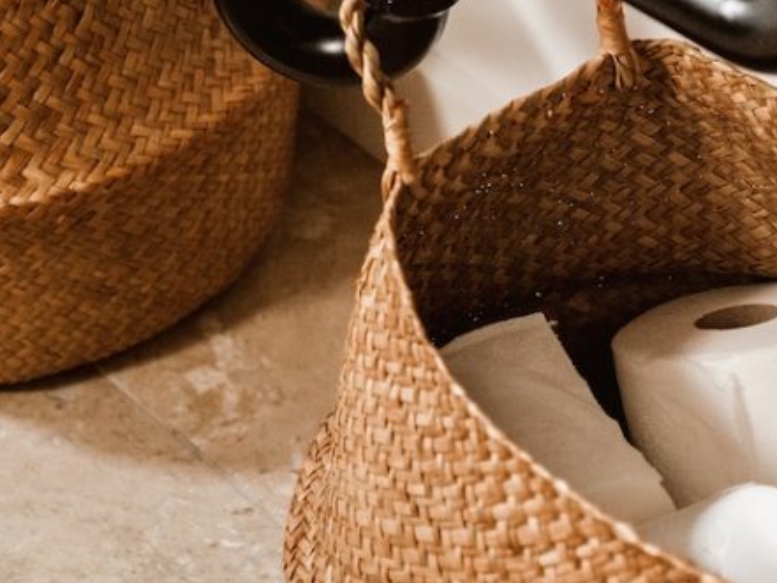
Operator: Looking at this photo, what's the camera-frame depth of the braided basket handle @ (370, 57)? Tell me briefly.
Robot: Depth: 4.1 feet.
